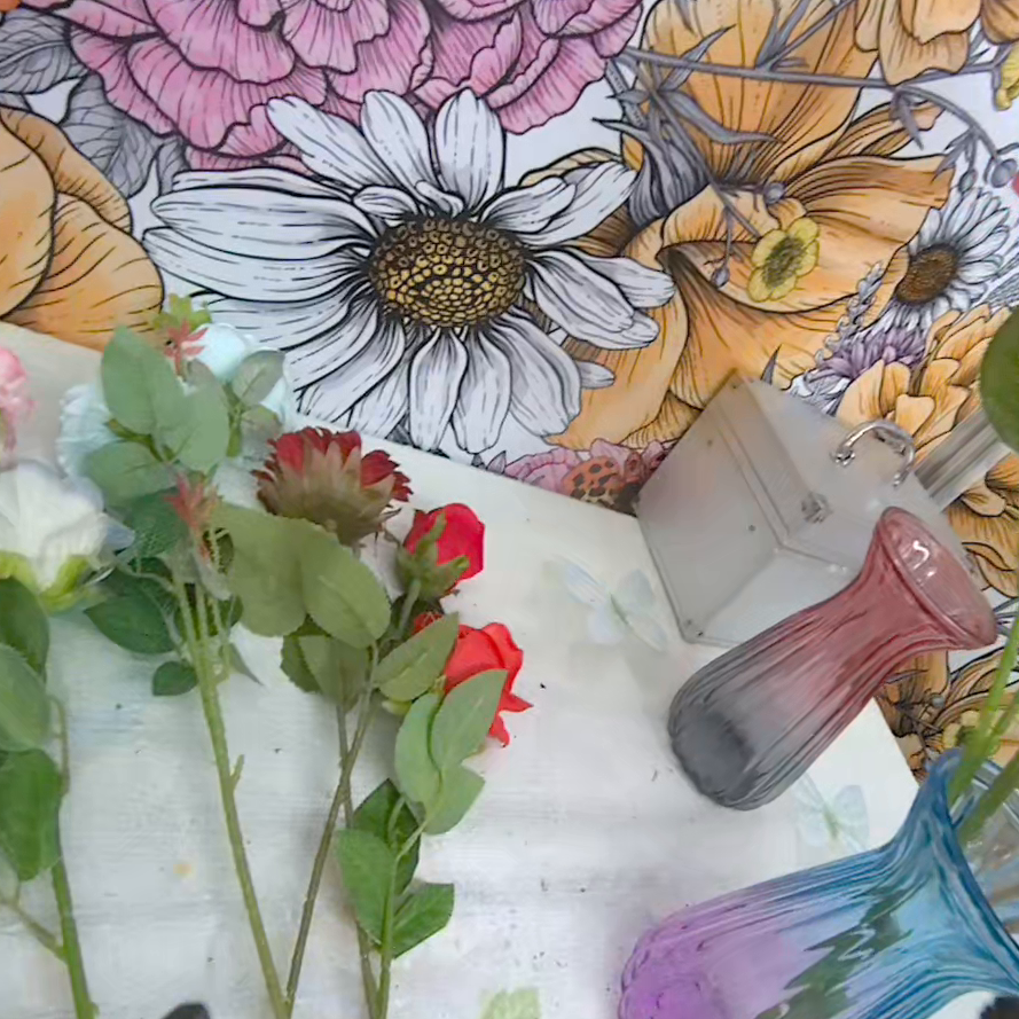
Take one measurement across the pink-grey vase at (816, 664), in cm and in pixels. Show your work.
Real size ≈ 22.8 cm
Edge pixels: (680, 762), (959, 562)
Apparent size = √((959 - 680)² + (762 - 562)²) = 343 px
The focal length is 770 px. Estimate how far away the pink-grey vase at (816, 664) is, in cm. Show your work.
Distance = focal length · real size / apparent size = 770 · 22.8 / 343 = 51.2 cm
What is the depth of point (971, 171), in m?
0.579
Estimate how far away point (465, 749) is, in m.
0.420
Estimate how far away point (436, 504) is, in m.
0.587
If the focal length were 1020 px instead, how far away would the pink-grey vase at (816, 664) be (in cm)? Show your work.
Distance = focal length · real size / apparent size = 1020 · 22.8 / 343 = 67.8 cm
